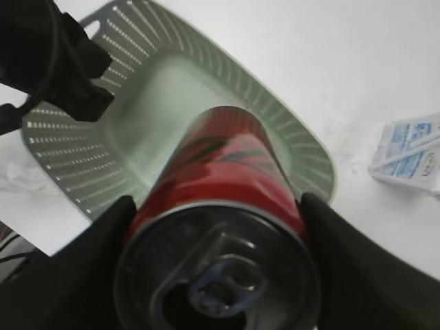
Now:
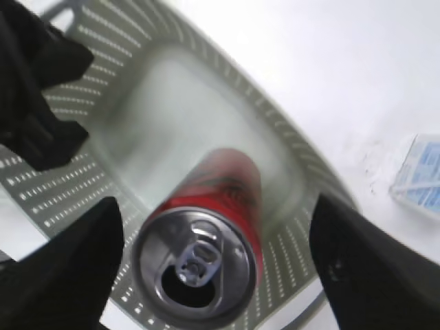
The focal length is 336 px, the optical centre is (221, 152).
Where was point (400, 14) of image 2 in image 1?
[363, 19]
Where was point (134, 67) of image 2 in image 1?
[142, 72]
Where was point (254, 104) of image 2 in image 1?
[243, 97]
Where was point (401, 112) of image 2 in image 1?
[371, 100]
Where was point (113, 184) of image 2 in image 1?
[123, 169]
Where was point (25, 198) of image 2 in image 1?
[52, 172]
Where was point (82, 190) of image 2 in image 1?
[97, 174]
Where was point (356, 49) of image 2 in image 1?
[328, 49]
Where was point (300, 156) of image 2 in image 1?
[287, 142]
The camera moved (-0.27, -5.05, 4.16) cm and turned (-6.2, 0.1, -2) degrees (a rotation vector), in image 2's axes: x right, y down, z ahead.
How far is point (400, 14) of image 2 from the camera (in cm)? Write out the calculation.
In image 1: (363, 19)
Lens distortion: small
Corrected for the turn = (363, 19) rotated by (6.2, -0.1, 2) degrees = (375, -20)
Shift in y = -20 − 14 = -34 px
Pixels from centre = -20 − 152 = -172 px
Depth = (focal length × move down − pixels from centre × move ahead) / shift = (336 × (-5.05) − (-172) × 4.16) / (-34) = (-1696.8 − (-715.52)) / (-34) = -981.28 / (-34) = 28.9 cm
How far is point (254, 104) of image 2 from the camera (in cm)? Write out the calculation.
In image 1: (243, 97)
Lens distortion: small
Corrected for the turn = (243, 97) rotated by (6.2, -0.1, 2) degrees = (246, 60)
Shift in y = 60 − 104 = -44 px
Pixels from centre = 60 − 152 = -92 px
Depth = (focal length × move down − pixels from centre × move ahead) / shift = (336 × (-5.05) − (-92) × 4.16) / (-44) = (-1696.8 − (-382.72)) / (-44) = -1314.08 / (-44) = 29.9 cm
